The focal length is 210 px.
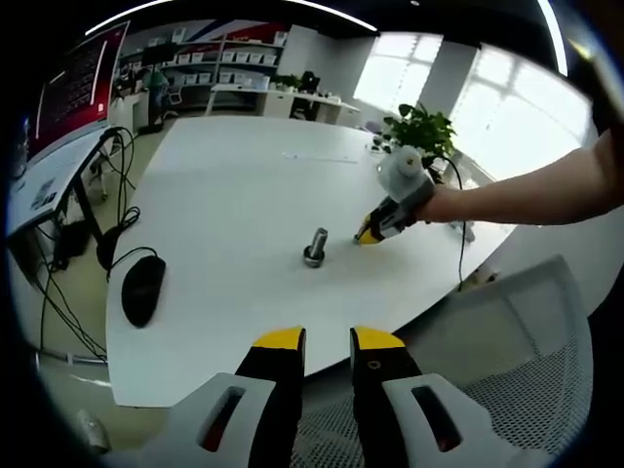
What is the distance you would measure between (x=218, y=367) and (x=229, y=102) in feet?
17.188

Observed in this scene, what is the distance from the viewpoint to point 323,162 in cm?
68.3

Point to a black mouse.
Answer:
[141, 290]

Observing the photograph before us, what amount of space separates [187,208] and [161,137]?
3358 millimetres

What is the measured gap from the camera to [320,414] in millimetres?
181

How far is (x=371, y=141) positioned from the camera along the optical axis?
118.8cm

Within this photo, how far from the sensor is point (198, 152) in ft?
1.720

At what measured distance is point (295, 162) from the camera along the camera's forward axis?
2.050 feet

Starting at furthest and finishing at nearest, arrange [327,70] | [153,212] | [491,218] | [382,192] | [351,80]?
[327,70]
[351,80]
[382,192]
[153,212]
[491,218]

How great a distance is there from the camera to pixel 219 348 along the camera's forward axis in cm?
20.5

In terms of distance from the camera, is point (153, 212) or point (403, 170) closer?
point (403, 170)

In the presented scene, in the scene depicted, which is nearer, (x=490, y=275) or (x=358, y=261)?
(x=358, y=261)

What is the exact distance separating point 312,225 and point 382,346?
34.6 centimetres

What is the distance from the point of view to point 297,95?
2.692 m

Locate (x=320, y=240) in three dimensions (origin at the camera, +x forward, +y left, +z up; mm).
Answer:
(315, 7, -4)

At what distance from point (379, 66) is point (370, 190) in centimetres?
420.9

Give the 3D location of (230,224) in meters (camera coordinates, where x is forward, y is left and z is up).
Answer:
(0.357, 0.176, 0.024)

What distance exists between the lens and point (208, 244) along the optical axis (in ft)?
1.018
